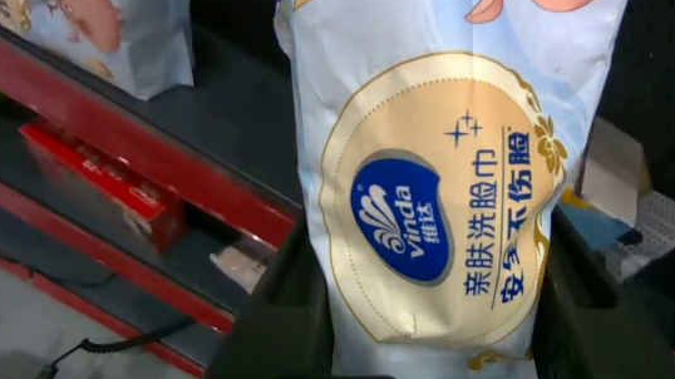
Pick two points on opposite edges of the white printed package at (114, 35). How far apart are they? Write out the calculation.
Real size ≈ 13.0 cm
Endpoints: (19, 35), (190, 35)
Apparent size = 190 - 19 = 171 px
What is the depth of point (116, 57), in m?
0.302
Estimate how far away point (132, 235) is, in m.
0.657
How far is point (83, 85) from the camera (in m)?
0.330
